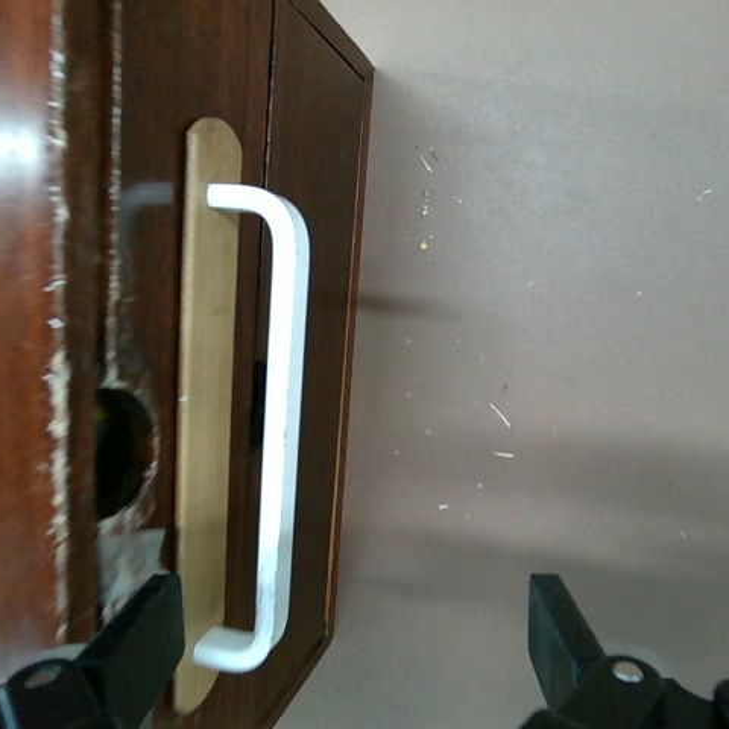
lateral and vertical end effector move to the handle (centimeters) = 4.2 left, then 3.2 down
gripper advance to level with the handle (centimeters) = 2.4
